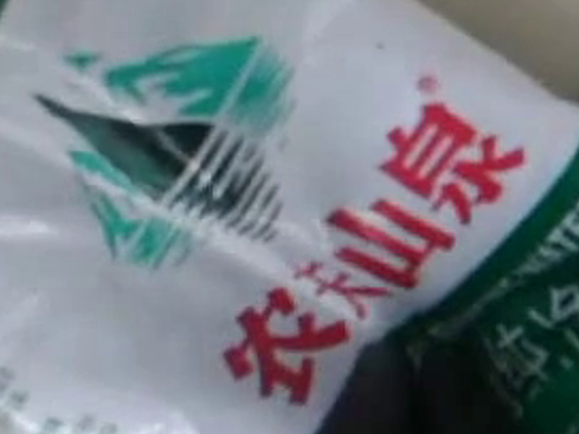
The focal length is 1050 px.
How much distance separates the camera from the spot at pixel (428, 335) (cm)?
Approximately 11.4 cm

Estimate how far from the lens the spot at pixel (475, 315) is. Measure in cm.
Approximately 11.1 cm

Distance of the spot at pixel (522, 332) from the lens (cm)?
Approximately 10.9 cm

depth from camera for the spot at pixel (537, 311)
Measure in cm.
Approximately 10.7 cm

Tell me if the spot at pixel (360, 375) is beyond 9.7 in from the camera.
No

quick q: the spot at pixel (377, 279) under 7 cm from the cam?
No

